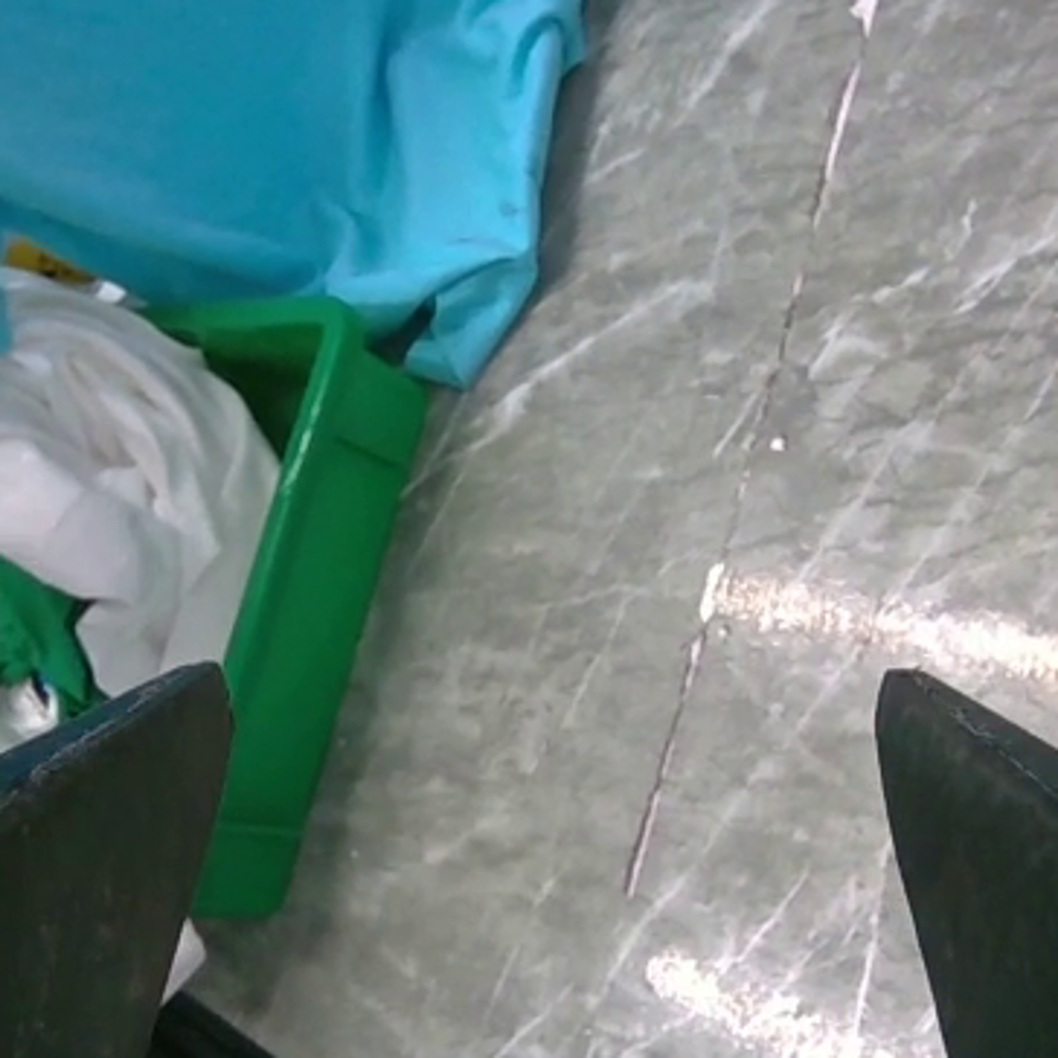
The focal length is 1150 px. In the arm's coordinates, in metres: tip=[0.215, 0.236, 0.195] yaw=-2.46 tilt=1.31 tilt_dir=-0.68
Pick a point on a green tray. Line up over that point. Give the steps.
Green tray: pixel (341, 417)
Where the gripper would land: (1033, 838)
Error right in the picture ~ -0.215 m
Error up in the picture ~ 0.164 m
Picture right, in the arm's axes = (cos(yaw), sin(yaw)) = (cos(-2.46), sin(-2.46)) = (-0.777, -0.630)
Picture up, in the arm's axes = (-sin(yaw), cos(yaw)) = (0.630, -0.777)
Move = error right * picture right + error up * picture up = -0.215 * (-0.777, -0.630) + 0.164 * (0.630, -0.777) = (0.270, 0.008) m
Target = tip + move = (0.215, 0.236) + (0.270, 0.008) = (0.485, 0.244) m
Distance to move = sqrt(0.270**2 + 0.008**2) = 0.270 m
Lined up before the move (within 0.02 m)? 0.270 >= 0.02, so no
